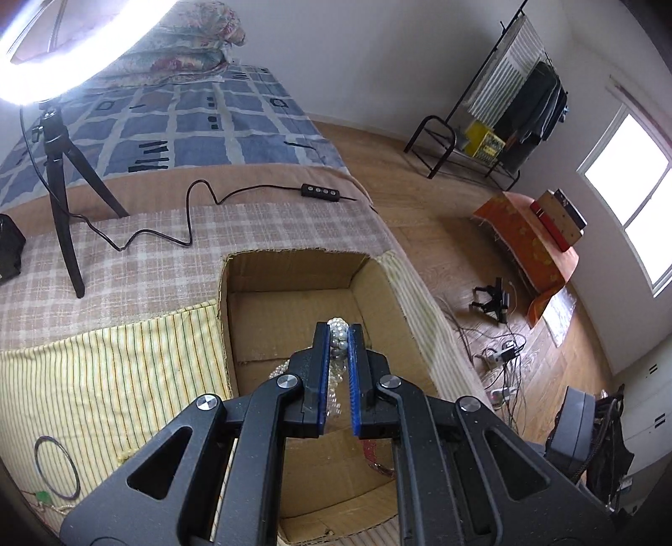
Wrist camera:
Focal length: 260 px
Question: Distance from the spot at pixel (404, 248) to the spot at pixel (165, 128) in cm?
Answer: Close to 91.0 cm.

Question: the depth at the spot at pixel (165, 128) in cm?
Answer: About 43.5 cm.

Question: Estimate how far from the lens the spot at pixel (406, 96) is. Measure in cm.
Answer: Approximately 155.6 cm.

Question: Work out how far the spot at pixel (179, 207) is from the camera's viewpoint. Measure in cm.
Answer: The camera is 30.8 cm from the spot at pixel (179, 207).

Question: dist the spot at pixel (406, 96) to the spot at pixel (330, 45) in cm?
Answer: Looks like 72.7 cm.

